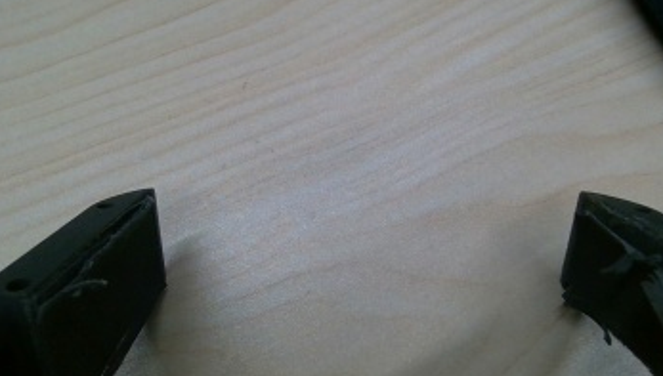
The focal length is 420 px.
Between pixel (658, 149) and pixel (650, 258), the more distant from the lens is pixel (658, 149).
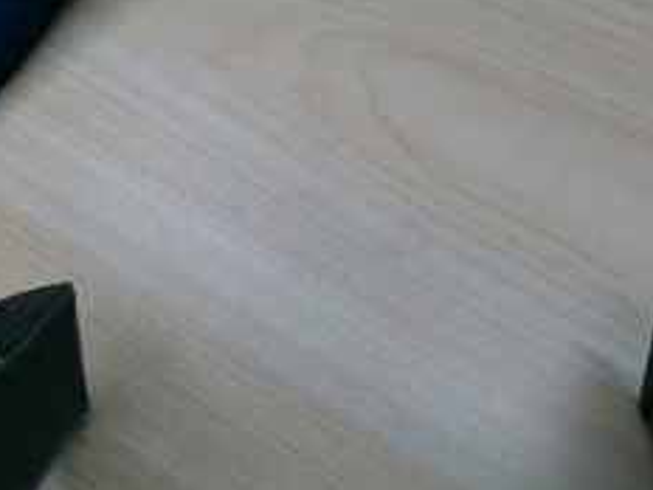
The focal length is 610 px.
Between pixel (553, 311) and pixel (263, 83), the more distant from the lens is pixel (263, 83).
